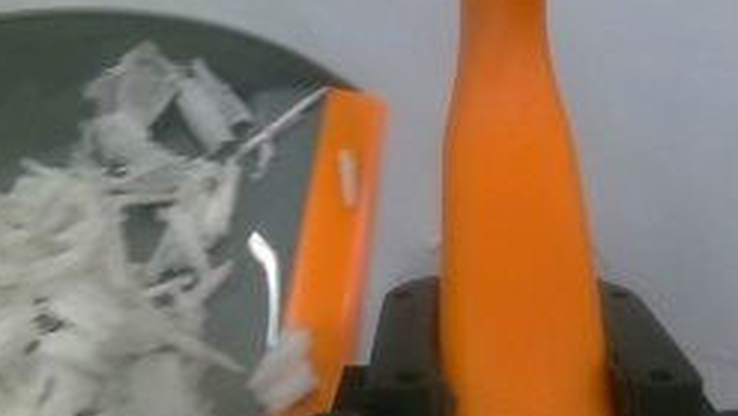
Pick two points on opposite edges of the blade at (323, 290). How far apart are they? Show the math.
True size: about 1.8 cm
Endpoints: (290, 285), (361, 297)
Size in pixels = sqrt((361 - 290)^2 + (297 - 285)^2) = 72 px
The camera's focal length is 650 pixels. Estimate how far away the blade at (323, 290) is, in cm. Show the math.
Distance from the camera = focal length * true size / size in pixels = 650 * 1.8 / 72 = 16.2 cm
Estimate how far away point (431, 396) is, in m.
0.079
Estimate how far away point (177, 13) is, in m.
0.214
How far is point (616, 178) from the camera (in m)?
0.184
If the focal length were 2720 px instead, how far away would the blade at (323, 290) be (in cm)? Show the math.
Distance from the camera = focal length * true size / size in pixels = 2720 * 1.8 / 72 = 68.0 cm
